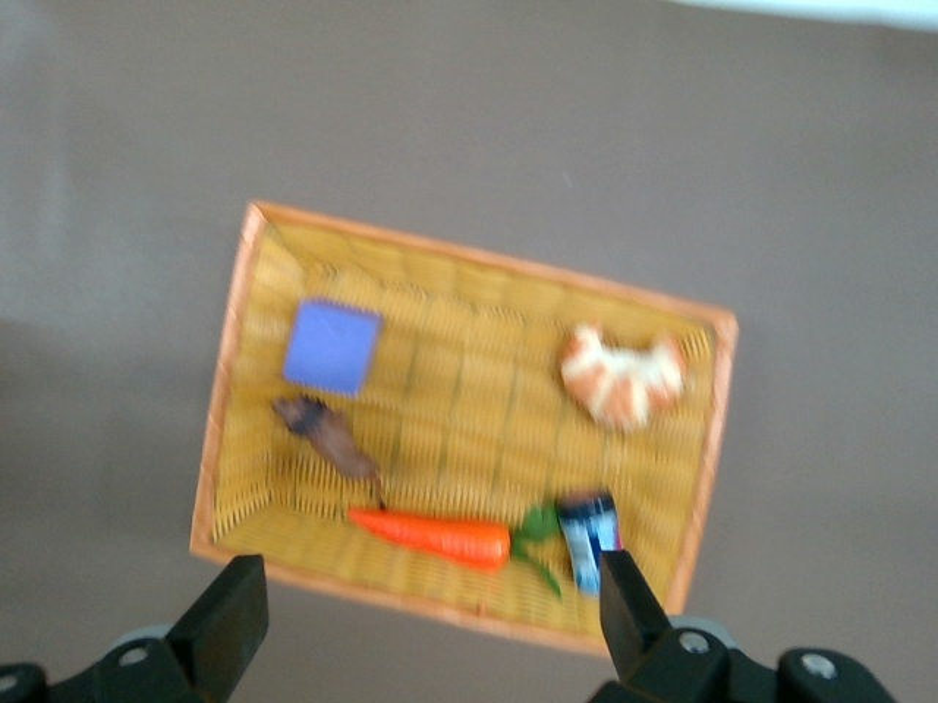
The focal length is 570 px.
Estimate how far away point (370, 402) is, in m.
0.50
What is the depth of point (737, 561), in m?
0.51
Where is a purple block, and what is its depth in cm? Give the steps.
Location: (330, 352)
Edge pixels: (321, 388), (342, 305)
Apparent size = sqrt((342 - 321)^2 + (388 - 305)^2) = 86 px
Actual size ≈ 6.6 cm
Depth = focal length * actual size / apparent size = 570 * 6.6 / 86 = 43.7 cm
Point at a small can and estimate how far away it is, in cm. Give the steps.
Location: (588, 516)
Edge pixels: (569, 548), (619, 536)
Apparent size = sqrt((619 - 569)^2 + (548 - 536)^2) = 51 px
Actual size ≈ 4.2 cm
Depth = focal length * actual size / apparent size = 570 * 4.2 / 51 = 46.9 cm
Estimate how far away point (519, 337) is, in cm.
49.9
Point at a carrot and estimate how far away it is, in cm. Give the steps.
Location: (474, 542)
Edge pixels: (376, 533), (510, 548)
Apparent size = sqrt((510 - 376)^2 + (548 - 533)^2) = 135 px
Actual size ≈ 11.5 cm
Depth = focal length * actual size / apparent size = 570 * 11.5 / 135 = 48.6 cm
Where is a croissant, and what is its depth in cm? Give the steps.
Location: (623, 387)
Edge pixels: (562, 369), (682, 389)
Apparent size = sqrt((682 - 562)^2 + (389 - 369)^2) = 122 px
Actual size ≈ 9.6 cm
Depth = focal length * actual size / apparent size = 570 * 9.6 / 122 = 44.9 cm
